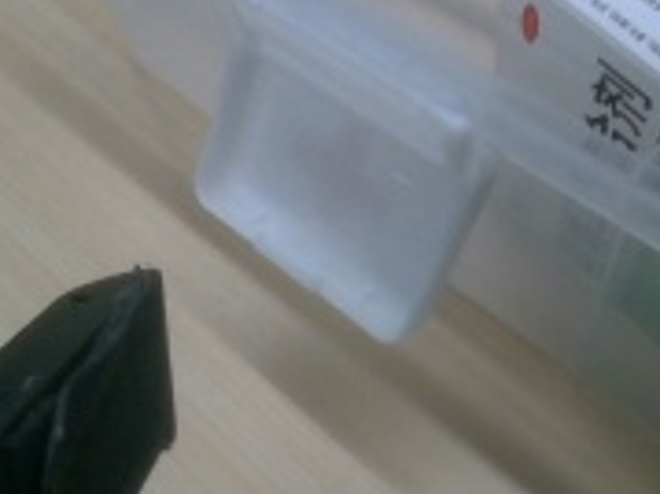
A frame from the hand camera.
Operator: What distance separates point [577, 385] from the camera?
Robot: Approximately 218mm
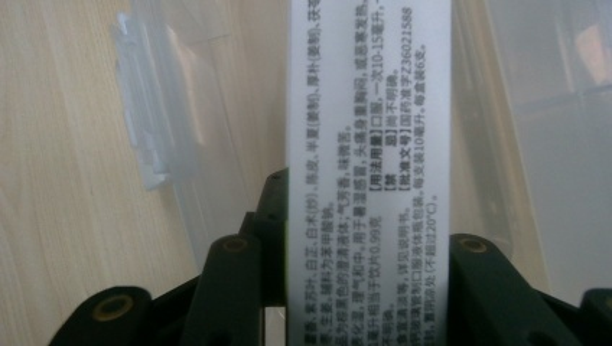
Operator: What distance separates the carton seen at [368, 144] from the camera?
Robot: Approximately 61mm
